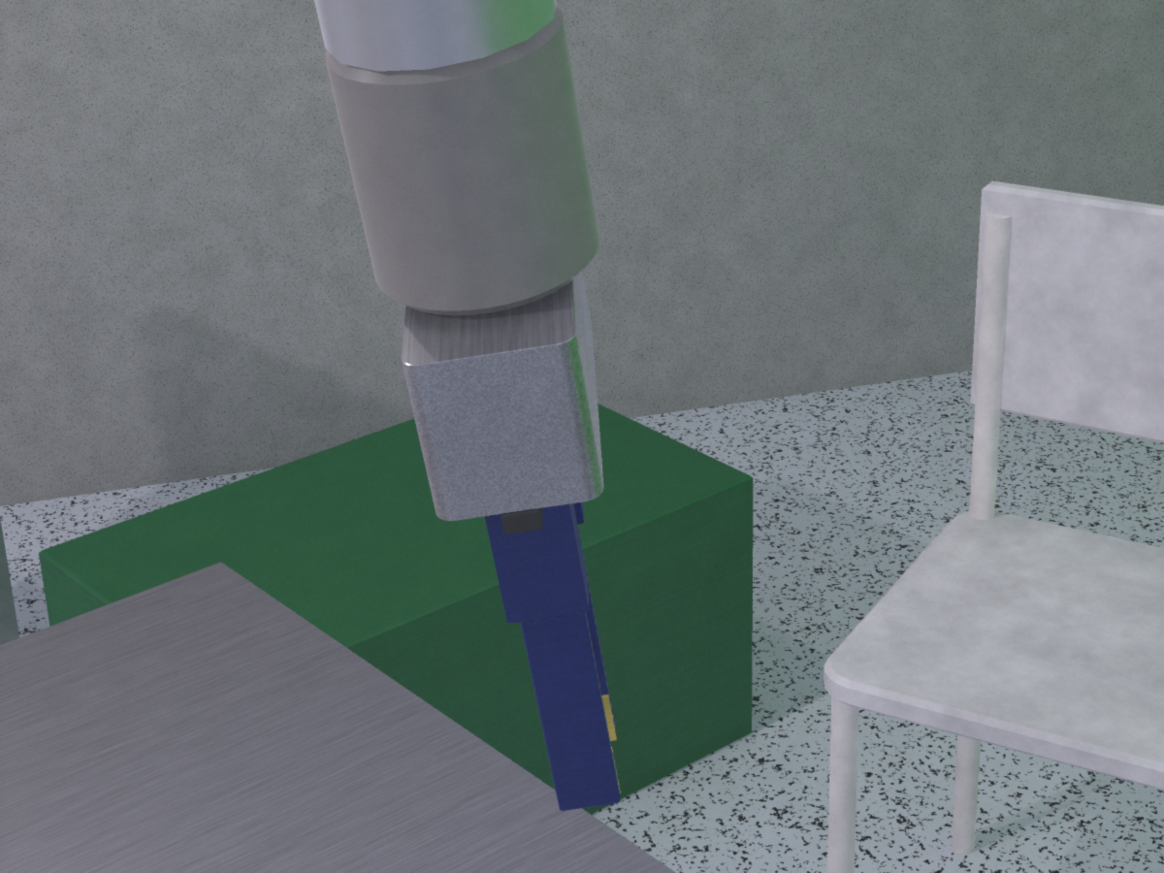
Quick one: depth of point (606, 222)? Round it.
3.7 m
Quick one: depth of point (427, 429)? Round it.
0.5 m
Quick one: depth of point (408, 313)? Round it.
0.5 m
Quick one: depth of point (50, 362)? Round it.
3.5 m
Quick one: depth of point (145, 494)? Round it.
3.6 m
Quick one: depth of point (320, 481)? Round it.
2.8 m
